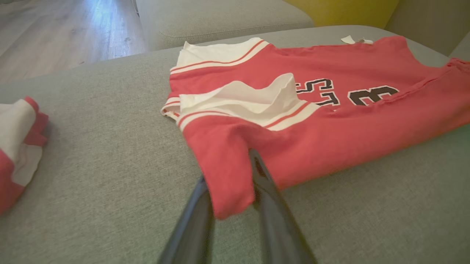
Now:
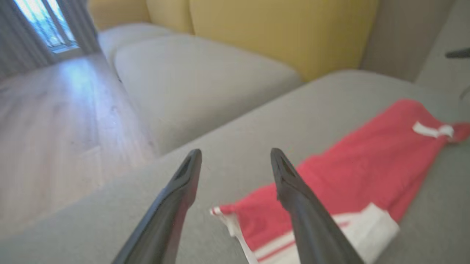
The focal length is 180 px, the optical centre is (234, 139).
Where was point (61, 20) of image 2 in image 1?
out of view
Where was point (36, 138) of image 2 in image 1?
[51, 54]
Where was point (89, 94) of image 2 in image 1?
[106, 24]
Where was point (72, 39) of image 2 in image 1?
out of view
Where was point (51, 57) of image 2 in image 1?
out of view
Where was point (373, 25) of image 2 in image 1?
out of view
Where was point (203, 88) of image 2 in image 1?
[208, 11]
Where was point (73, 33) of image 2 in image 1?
out of view
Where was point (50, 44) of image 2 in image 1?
out of view
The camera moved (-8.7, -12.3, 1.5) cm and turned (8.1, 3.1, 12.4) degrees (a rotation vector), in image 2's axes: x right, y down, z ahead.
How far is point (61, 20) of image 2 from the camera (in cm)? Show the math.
Match in image 1: out of view, so can't triangulate
Estimated depth ≈ 232.6 cm
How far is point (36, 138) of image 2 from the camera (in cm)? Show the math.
Match in image 1: (51, 54)
Lens distortion: too large to triangulate
Estimated depth ≈ 105.8 cm
